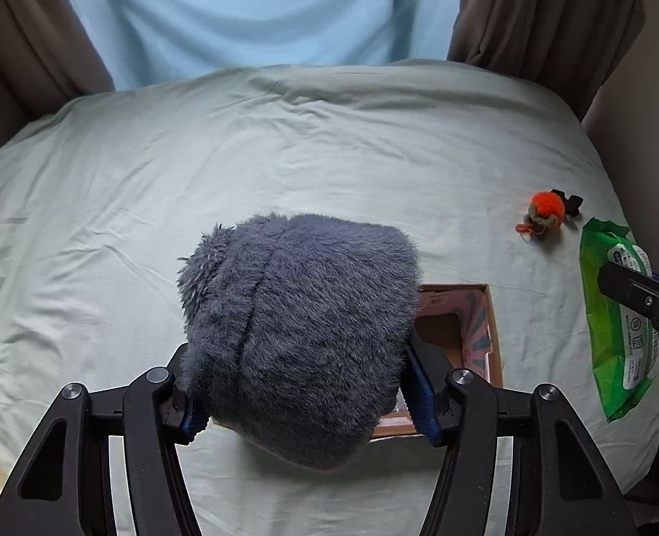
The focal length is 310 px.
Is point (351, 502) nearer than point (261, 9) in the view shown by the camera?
Yes

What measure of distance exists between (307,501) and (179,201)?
53.8cm

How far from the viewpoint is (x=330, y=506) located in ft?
1.060

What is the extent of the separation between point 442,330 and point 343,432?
1.251 feet

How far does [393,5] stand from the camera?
24.98 inches

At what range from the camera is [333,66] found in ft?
2.073

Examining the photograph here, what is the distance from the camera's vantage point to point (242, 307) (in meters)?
0.085

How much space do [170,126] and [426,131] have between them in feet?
1.916

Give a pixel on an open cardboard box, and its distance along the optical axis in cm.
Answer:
(468, 332), 39.5 cm

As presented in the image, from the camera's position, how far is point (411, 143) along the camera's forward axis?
0.571 meters

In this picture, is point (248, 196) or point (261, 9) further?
point (261, 9)

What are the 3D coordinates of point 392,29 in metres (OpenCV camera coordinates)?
(0.199, -0.690, 0.701)

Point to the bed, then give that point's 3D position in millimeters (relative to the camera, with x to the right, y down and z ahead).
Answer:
(160, 190), at (-331, -147, 532)

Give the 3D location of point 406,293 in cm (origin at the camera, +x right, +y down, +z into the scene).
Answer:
(2.3, 0.8, 9.1)

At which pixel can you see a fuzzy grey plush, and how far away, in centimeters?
(296, 332), 8.2 centimeters

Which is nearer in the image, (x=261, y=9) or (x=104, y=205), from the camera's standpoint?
(x=104, y=205)

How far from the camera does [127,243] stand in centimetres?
48.6

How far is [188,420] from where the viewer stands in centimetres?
6.8

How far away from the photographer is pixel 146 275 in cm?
46.1

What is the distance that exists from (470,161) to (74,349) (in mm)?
837
